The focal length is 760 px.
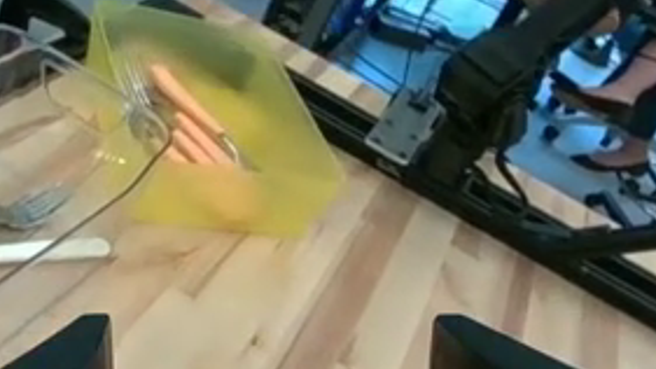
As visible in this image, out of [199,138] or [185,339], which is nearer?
[185,339]

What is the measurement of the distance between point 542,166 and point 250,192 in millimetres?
2668

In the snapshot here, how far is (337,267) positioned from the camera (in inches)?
25.55

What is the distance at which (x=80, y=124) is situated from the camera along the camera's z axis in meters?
0.646

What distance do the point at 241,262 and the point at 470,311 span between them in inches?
8.48

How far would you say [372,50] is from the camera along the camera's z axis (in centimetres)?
309.7

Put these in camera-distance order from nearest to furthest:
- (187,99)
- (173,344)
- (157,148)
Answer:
(173,344) < (157,148) < (187,99)

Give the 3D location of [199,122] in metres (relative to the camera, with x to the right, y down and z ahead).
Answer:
(-0.124, -0.059, 0.715)

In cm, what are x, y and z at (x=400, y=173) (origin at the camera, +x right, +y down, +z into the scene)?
(7.1, -1.0, 81.5)

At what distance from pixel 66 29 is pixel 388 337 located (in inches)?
16.66

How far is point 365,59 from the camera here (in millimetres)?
3007

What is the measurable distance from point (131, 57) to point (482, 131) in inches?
13.98

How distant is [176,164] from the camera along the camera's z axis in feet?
1.848

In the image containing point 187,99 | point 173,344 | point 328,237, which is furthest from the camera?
point 187,99

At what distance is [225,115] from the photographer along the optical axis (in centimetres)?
76.8

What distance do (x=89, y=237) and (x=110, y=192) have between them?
2.52 inches

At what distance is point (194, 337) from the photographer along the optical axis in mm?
510

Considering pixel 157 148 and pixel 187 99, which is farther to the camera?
pixel 187 99

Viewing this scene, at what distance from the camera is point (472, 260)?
0.756 meters

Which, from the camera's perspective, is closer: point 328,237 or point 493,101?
point 328,237

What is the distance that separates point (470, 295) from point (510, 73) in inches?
8.19

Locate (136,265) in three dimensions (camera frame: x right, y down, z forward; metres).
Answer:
(-0.141, 0.059, 0.541)

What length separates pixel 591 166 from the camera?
321.2 cm
